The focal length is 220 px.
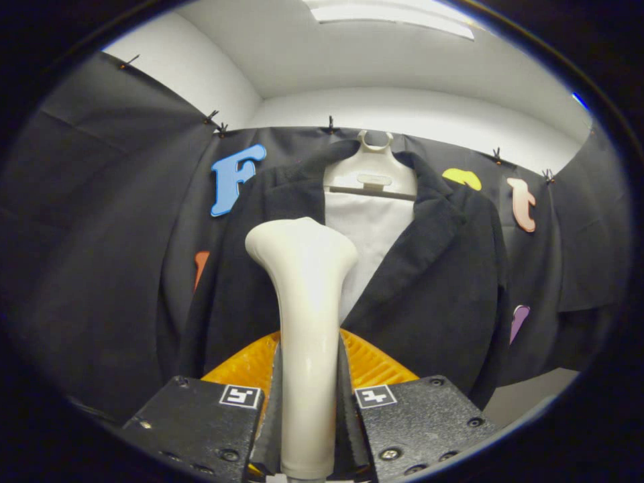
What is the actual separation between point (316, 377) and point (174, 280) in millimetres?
809

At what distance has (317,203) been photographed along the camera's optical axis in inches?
10.90

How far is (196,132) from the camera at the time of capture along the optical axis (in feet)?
2.647

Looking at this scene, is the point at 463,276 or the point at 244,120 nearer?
the point at 463,276

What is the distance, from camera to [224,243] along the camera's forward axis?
0.917 feet

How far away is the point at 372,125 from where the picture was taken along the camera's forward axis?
1.123 meters

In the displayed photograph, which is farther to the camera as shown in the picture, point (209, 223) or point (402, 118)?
point (402, 118)

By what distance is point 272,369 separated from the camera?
8.8cm

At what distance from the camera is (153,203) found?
64.3cm

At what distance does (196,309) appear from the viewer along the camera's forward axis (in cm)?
24.4

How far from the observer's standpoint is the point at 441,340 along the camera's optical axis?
0.183 m

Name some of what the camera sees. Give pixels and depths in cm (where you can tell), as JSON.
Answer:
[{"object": "cream-white garment steamer", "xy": [304, 282]}, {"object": "ceiling light", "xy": [389, 13]}, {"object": "black cloth wall", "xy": [100, 255]}, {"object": "white hanger", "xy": [371, 171]}, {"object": "dark jacket", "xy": [435, 282], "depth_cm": 21.0}]

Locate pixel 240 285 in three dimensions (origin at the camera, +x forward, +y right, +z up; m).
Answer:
(0.243, -0.098, -0.061)

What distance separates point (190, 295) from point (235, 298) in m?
0.605

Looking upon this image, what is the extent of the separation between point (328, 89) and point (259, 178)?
1.848m

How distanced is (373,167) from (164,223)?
0.807m

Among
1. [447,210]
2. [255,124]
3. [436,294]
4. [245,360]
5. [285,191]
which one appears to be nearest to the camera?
[245,360]

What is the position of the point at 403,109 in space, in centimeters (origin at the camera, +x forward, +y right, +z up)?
(111.8, 56.4, 103.3)
